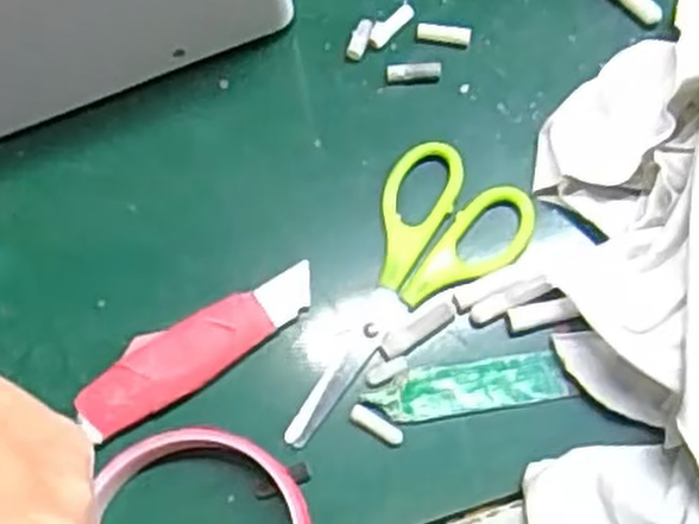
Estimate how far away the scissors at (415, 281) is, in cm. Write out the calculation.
Opposite edges: (283, 437), (535, 216)
Actual size parallel to the image plane: about 13.0 cm
Size in pixels = sqrt((535 - 283)^2 + (437 - 216)^2) = 335 px
Focal length: about 950 px
Distance = focal length * actual size / size in pixels = 950 * 13.0 / 335 = 36.9 cm
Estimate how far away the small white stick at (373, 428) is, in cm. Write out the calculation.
Opposite edges: (351, 408), (403, 442)
Actual size parallel to the image plane: about 2.3 cm
Size in pixels = sqrt((403 - 351)^2 + (442 - 408)^2) = 62 px
Distance = focal length * actual size / size in pixels = 950 * 2.3 / 62 = 35.2 cm
